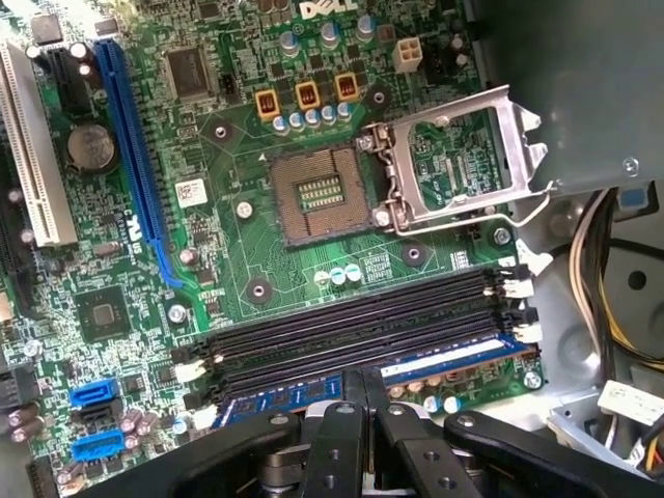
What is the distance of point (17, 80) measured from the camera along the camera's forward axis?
0.171 meters

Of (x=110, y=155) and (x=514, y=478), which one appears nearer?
(x=514, y=478)

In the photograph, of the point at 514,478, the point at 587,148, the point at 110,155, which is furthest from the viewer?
the point at 110,155

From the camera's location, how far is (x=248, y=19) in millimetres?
188

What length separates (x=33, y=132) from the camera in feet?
0.567

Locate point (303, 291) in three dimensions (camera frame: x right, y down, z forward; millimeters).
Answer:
(-14, 18, 193)

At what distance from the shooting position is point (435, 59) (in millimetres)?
191

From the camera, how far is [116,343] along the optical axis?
7.46 inches

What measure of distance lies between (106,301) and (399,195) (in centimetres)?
14.3

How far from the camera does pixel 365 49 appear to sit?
0.191 m

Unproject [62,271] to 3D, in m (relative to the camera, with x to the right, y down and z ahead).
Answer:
(-0.124, 0.008, 0.186)

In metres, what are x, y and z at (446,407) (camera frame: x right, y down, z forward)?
(0.053, 0.072, 0.191)

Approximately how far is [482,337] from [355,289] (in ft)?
0.208

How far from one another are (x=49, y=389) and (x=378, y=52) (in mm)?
220

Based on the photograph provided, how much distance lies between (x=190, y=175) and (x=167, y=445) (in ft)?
0.418

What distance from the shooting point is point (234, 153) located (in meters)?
0.189

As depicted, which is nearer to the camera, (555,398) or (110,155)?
(110,155)

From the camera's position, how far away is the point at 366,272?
0.194m

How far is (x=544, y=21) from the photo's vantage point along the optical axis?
15.5 centimetres

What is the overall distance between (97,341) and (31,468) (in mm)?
64

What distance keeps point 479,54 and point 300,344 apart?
0.547 ft

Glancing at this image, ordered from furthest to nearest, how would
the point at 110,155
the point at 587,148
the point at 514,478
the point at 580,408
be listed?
the point at 580,408, the point at 110,155, the point at 587,148, the point at 514,478
